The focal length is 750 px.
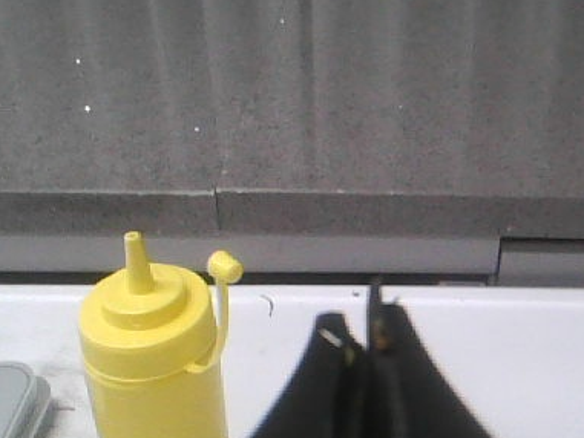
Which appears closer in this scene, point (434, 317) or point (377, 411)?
point (377, 411)

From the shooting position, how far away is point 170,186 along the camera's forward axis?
1.959 feet

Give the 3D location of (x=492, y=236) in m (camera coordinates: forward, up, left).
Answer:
(0.597, -0.014, -0.161)

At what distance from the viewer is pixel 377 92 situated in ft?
2.455

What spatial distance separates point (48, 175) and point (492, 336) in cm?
36.9

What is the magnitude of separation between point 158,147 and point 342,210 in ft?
0.573

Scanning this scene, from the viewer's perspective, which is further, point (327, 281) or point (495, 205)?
point (327, 281)

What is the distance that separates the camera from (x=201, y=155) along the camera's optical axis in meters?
0.639

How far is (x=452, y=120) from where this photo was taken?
0.687 meters

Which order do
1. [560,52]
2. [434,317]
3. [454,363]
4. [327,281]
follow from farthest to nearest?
[560,52] > [327,281] > [434,317] > [454,363]

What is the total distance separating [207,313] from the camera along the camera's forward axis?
36.0 centimetres

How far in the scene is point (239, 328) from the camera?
59.4 cm

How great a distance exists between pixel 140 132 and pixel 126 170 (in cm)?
7.2

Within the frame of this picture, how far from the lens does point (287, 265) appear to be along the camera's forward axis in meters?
0.633

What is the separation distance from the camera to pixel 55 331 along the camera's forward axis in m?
0.602

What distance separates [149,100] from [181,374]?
44.2cm

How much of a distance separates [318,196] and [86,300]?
25.0 cm

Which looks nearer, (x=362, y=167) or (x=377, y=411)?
(x=377, y=411)

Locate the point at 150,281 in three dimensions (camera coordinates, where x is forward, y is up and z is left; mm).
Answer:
(357, -28, 64)

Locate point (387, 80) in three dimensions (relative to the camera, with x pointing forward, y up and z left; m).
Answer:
(0.776, 0.145, -0.099)

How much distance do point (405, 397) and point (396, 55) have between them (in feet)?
2.584

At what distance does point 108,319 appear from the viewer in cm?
35.2

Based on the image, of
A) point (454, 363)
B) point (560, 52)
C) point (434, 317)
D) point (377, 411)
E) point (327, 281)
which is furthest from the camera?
point (560, 52)
